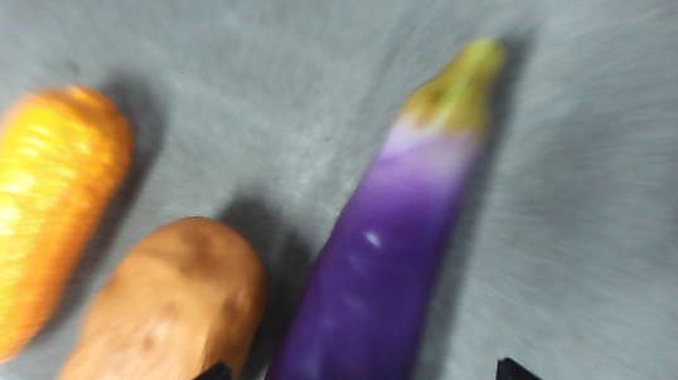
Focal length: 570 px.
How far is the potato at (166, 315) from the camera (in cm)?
20.2
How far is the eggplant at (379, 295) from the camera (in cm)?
19.0
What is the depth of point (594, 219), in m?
0.196
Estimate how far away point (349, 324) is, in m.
0.175
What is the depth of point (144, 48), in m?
0.250
